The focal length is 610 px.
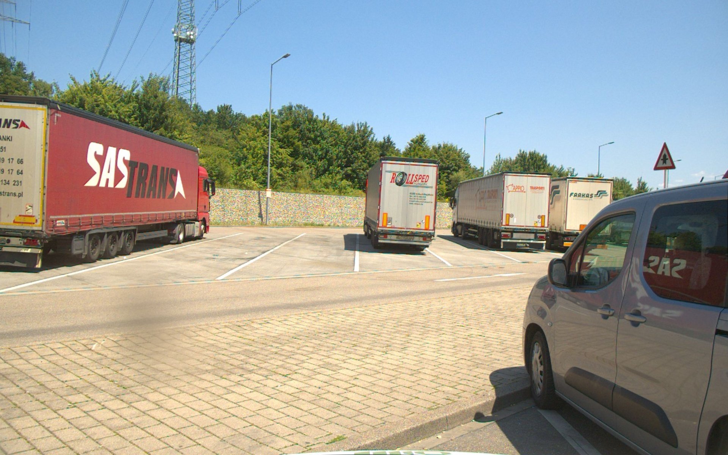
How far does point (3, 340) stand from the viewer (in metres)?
7.17

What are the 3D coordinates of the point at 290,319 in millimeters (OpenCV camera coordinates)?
(-1094, 1242, 8384)

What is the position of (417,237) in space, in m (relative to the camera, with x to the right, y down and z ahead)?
(2.10, 0.59, 26.99)

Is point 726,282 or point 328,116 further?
point 328,116

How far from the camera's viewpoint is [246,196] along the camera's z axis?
47.5 m

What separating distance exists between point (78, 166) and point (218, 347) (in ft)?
38.2

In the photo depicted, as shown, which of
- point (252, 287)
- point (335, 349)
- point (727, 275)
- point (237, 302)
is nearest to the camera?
point (727, 275)

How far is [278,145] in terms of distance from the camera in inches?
2166

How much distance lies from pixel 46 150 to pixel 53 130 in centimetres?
56

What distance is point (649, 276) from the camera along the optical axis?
11.7ft

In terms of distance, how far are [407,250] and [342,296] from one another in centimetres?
1726

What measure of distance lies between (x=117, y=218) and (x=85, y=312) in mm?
10013

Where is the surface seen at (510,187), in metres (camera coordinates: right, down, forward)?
(7.36, -1.81, 32.09)

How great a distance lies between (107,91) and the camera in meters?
43.8

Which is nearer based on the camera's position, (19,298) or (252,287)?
(19,298)

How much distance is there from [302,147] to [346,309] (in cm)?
4778

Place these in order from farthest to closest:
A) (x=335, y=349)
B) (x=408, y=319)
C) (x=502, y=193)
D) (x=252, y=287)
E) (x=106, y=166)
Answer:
(x=502, y=193) → (x=106, y=166) → (x=252, y=287) → (x=408, y=319) → (x=335, y=349)

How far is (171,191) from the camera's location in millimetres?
24084

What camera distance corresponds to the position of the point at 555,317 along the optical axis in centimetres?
497

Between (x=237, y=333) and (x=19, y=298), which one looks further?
(x=19, y=298)

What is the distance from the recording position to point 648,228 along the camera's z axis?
3.68 metres

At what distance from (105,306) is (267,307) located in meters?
2.67

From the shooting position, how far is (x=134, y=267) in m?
17.1
